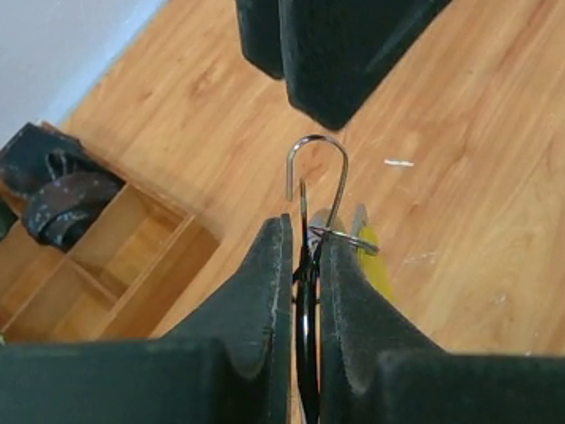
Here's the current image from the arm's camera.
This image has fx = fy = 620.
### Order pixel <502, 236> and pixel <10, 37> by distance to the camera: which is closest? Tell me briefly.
Pixel <502, 236> is in front.

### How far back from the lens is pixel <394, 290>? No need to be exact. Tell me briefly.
I'd estimate 46 centimeters.

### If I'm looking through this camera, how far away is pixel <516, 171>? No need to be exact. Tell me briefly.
47 centimeters, roughly.

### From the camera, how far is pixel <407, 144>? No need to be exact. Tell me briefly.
The camera is 52 centimeters from pixel <407, 144>.

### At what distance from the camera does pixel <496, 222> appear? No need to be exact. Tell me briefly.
45 centimeters from the camera.

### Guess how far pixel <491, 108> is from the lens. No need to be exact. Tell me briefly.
Somewhere near 50 centimeters.

